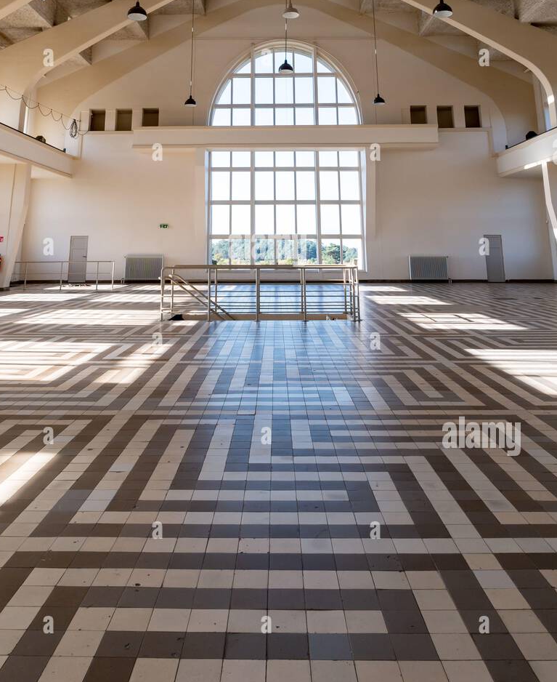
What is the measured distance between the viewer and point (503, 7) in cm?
1226

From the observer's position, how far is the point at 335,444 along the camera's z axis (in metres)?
3.16

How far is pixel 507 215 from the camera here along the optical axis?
15.7 metres

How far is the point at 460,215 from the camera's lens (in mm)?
15695

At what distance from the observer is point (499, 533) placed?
2208mm

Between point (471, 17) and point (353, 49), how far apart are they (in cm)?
470

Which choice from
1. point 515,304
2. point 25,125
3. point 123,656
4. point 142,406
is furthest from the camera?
point 25,125

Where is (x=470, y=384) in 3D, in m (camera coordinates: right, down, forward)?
(1.74, 0.36, 4.50)

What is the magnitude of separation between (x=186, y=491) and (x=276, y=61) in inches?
662

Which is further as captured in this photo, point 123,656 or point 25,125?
point 25,125

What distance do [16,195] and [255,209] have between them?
288 inches

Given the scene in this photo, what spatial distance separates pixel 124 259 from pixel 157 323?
903cm

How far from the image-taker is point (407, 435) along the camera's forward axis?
331 centimetres

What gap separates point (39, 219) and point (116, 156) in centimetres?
338

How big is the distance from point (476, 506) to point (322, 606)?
40.9 inches

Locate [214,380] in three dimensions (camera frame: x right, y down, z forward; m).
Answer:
(-0.61, 0.35, 4.62)

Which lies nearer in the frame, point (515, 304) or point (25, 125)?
point (515, 304)

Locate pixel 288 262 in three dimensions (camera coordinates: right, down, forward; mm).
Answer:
(339, -2804, 16556)

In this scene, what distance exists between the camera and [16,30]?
12.4 m

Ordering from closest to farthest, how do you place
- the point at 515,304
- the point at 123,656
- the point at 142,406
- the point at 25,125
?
the point at 123,656
the point at 142,406
the point at 515,304
the point at 25,125

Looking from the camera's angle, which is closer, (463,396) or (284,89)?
(463,396)

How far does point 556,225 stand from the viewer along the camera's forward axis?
40.5ft

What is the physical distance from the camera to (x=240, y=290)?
1371 centimetres
